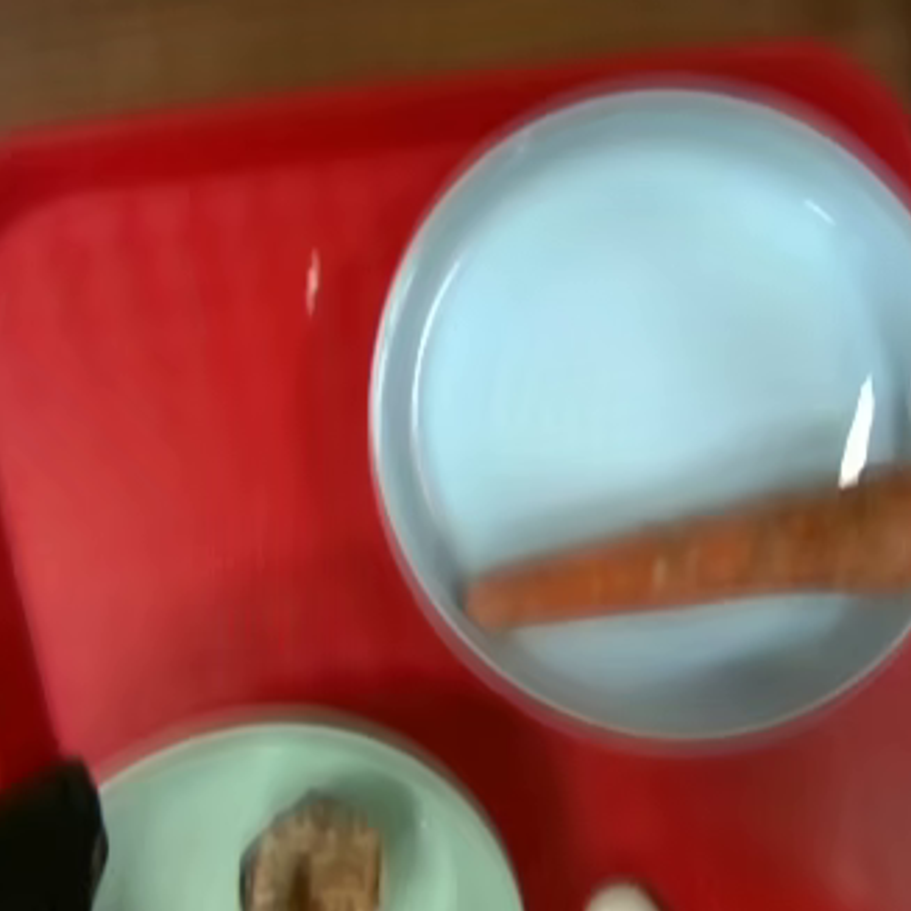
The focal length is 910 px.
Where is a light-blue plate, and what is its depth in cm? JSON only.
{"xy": [678, 338], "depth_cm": 27.5}
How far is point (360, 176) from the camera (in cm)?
25.8
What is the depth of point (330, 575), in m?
0.253
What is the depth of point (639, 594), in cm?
24.6
